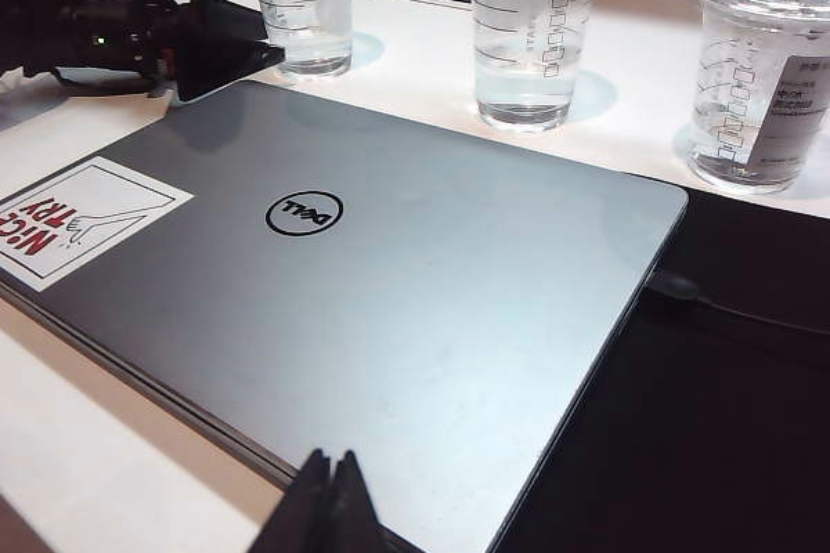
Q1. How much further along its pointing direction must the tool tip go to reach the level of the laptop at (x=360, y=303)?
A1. about 14.8 centimeters

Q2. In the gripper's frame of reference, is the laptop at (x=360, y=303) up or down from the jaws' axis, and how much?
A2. down 8.2 centimeters

